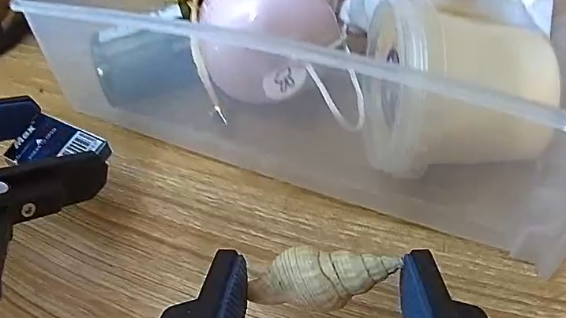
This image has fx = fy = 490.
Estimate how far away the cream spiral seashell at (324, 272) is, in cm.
12.7
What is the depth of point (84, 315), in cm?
16.5
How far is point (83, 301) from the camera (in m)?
0.17
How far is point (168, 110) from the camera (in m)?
0.20
